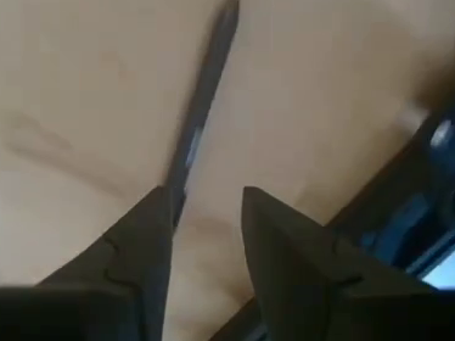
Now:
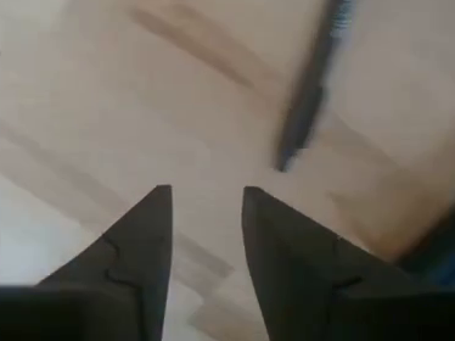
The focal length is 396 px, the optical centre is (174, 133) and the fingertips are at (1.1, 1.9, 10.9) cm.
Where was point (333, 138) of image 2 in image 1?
[195, 222]
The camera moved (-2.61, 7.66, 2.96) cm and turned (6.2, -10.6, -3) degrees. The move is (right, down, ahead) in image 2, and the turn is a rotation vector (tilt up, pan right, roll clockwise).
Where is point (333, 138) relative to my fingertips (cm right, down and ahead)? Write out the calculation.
In image 1: (195, 222)
Lens distortion: small
With the camera's turn undone = (195, 222) rotated by (-6.2, 10.6, 3) degrees = (266, 275)
Shift in y = 275 − 138 = 137 px
Pixels from centre = 275 − 133 = 142 px
Depth = (focal length × move down − pixels from centre × move ahead) / shift = (396 × 7.66 − 142 × 2.96) / 137 = (3033.36 − 420.32) / 137 = 2613.04 / 137 = 19.1 cm
Right of the camera = (x − centre x) × depth / focal length = (333 − 174) × 19.1 / 396 = 7.7 cm
Down from the camera = (y − centre y) × depth / focal length = (138 − 133) × 19.1 / 396 = 0.2 cm
Offset = (right, down, depth) − fingertips = (7.7, 0.2, 19.1) − (1.1, 1.9, 10.9) = (6.6, -1.7, 8.2) cm
Between the fingers? no
